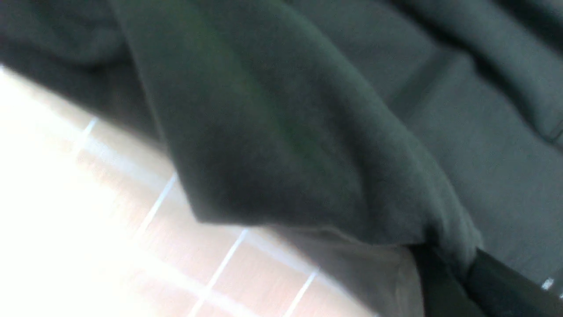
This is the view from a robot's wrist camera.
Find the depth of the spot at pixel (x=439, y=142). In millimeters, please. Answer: 215
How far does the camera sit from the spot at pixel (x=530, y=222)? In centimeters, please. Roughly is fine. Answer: 23
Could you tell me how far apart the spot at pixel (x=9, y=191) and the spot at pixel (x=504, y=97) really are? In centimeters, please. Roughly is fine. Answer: 26
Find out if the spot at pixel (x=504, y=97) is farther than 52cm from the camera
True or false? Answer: false
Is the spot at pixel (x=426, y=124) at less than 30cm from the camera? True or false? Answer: true
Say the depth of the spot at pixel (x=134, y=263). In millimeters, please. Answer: 209
